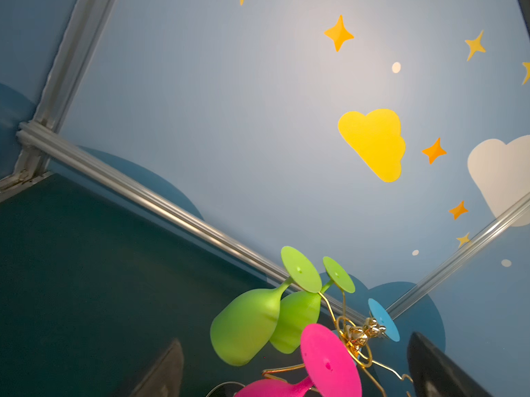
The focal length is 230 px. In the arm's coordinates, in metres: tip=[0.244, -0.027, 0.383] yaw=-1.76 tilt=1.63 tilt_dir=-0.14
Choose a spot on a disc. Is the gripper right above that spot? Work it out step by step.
Disc: pixel (336, 272)
Spot straight below the gripper: below the image
Error right in the image ≈ 0.166 m
Error up in the image ≈ 0.272 m
Image right, in the arm's axes = (cos(yaw), sin(yaw)) = (cos(-1.76), sin(-1.76)) = (-0.188, -0.982)
Image up, in the arm's axes = (-sin(yaw), cos(yaw)) = (0.982, -0.188)
Move = error right × image right + error up × image up = 0.166 × (-0.188, -0.982) + 0.272 × (0.982, -0.188) = (0.236, -0.214) m
New position = tip + move = (0.244, -0.027) + (0.236, -0.214) = (0.480, -0.241) m
Length of the move = √(0.236² + (-0.214)²) = 0.319 m
Lined up (within 0.02 m)? 0.319 ≥ 0.02, so no
